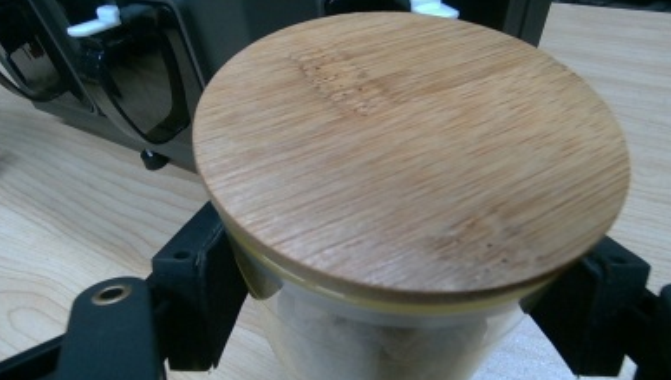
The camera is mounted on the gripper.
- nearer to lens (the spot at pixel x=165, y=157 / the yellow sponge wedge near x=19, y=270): not in view
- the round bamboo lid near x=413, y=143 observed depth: 63 mm
